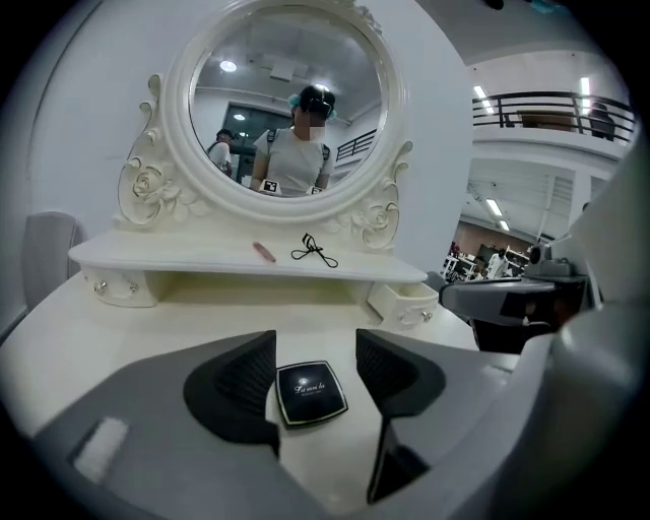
Operator: Find the depth of the black square compact at pixel (310, 393). Use centimetres. Leave out the unit.
Robot: 12.4
Operator: Estimate, in the real 3D scene, the distance from the black square compact at pixel (310, 393) to point (370, 231). Use centimetres. Leave out the unit.
Robot: 34.8
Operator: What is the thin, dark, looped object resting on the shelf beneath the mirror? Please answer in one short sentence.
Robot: It appears to be a thin black cord or ribbon tied in a bow.
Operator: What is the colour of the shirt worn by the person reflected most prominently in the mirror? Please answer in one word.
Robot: Grey
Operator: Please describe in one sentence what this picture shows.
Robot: A gripper with dark fingertips is positioned over a square cosmetic case on a white vanity table, whose ornate mirror reflects a person wearing headgear, with a large indoor space visible to the right.
Operator: Give me the depth of point (445, 199). Use centimetres. Leave out the unit.
Robot: 50.6
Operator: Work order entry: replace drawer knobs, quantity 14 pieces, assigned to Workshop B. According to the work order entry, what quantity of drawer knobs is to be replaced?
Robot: 14 pieces
